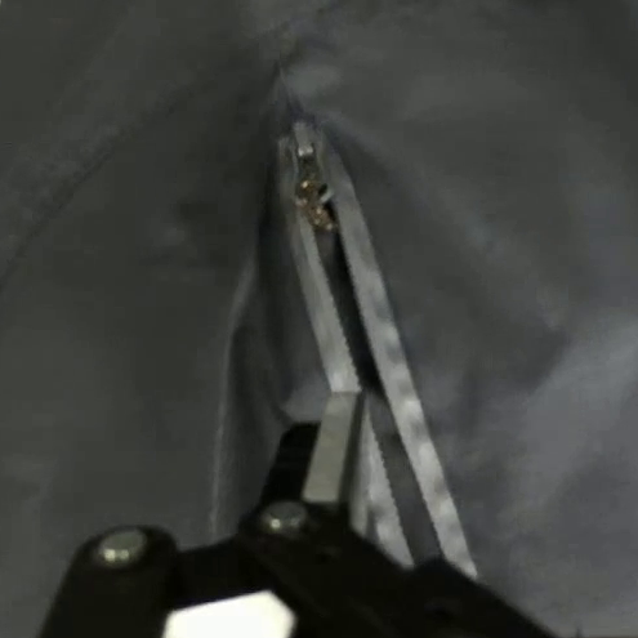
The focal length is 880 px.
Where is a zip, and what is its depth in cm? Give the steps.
Pixel: (316, 186)
Edges: (325, 368), (401, 344)
Size in the image = √((401 − 325)² + (368 − 344)²) = 80 px
Physical size ≈ 1.6 cm
Depth = focal length × physical size ÷ size in the image = 880 × 1.6 ÷ 80 = 17.6 cm
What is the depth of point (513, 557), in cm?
17.0
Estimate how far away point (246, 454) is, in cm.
17.7
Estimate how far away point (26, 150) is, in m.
0.182
